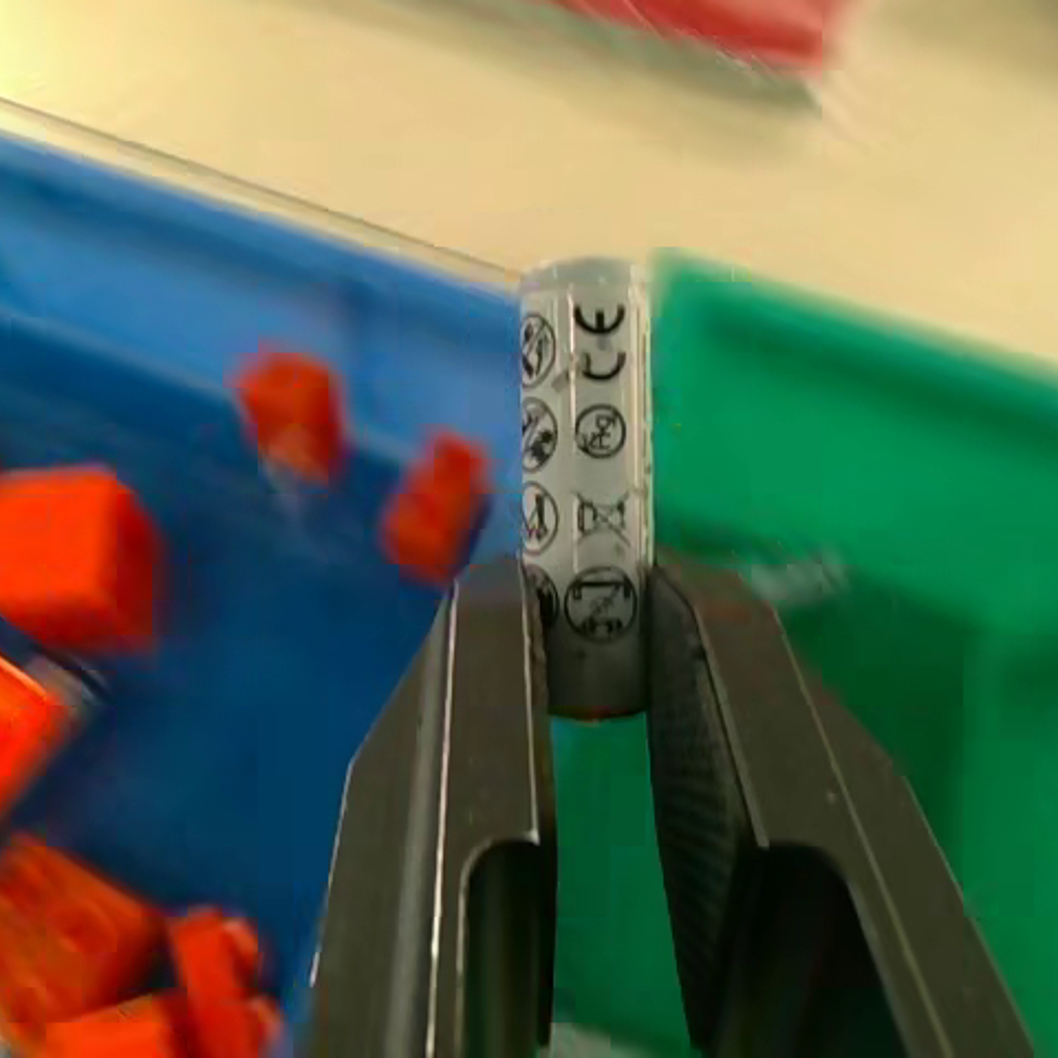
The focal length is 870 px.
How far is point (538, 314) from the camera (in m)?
0.09
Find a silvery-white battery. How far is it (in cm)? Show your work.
Position in the image: (585, 309)
Edge pixels: (582, 258), (590, 717)
Size in pixels = √((590 − 582)² + (717 − 258)²) = 459 px
True size ≈ 4.7 cm
Distance = focal length × true size / size in pixels = 870 × 4.7 / 459 = 8.9 cm
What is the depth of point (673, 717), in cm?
7.5
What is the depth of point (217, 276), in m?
0.26
